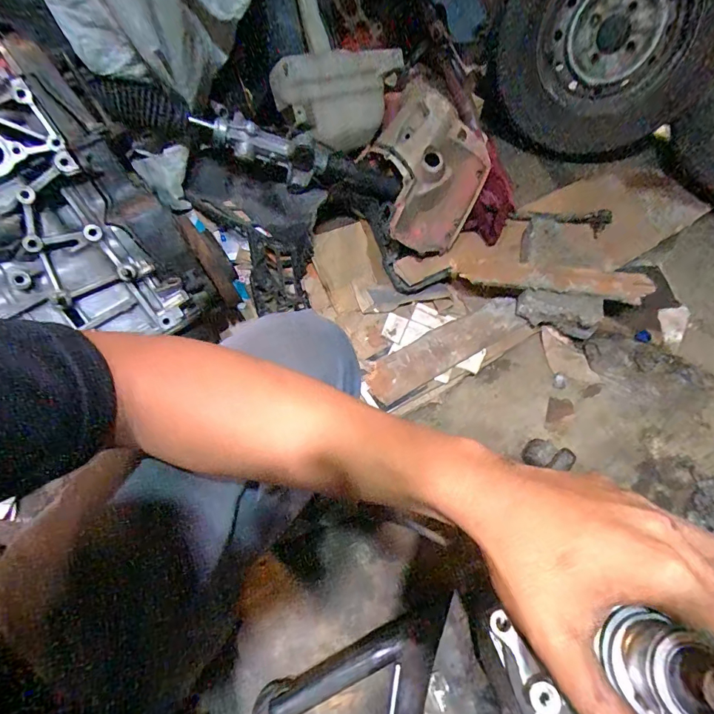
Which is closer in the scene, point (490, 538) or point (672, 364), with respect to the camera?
point (490, 538)

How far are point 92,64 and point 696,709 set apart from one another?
101.1 centimetres

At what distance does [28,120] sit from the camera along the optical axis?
0.524m

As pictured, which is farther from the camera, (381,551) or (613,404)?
(613,404)

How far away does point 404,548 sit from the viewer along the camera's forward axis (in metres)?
0.731

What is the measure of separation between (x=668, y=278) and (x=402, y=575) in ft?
3.085

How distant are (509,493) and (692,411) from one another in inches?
34.72

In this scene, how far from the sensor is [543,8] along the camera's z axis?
99.3 cm

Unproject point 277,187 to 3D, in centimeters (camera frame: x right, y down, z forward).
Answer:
(-18.7, -39.8, 98.5)

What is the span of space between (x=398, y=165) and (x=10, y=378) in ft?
2.697

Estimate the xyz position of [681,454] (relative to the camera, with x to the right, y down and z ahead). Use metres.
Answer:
(0.640, 0.192, 0.826)

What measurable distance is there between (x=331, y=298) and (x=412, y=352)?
0.713 feet

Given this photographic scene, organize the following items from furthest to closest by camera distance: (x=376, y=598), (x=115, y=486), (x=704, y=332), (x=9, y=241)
(x=704, y=332), (x=376, y=598), (x=9, y=241), (x=115, y=486)

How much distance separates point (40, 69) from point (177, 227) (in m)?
0.235

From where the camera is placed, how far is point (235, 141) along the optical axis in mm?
833

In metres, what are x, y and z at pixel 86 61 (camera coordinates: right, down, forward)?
(-0.457, -0.498, 0.706)

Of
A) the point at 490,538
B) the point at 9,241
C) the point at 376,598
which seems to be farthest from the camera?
the point at 376,598

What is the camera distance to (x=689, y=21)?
0.994m

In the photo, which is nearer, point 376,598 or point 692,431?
point 376,598

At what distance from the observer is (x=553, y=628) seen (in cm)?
19.4

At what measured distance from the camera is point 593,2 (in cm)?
99.9

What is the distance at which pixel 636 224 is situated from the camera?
1078mm

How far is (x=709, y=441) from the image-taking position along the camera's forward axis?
835 mm
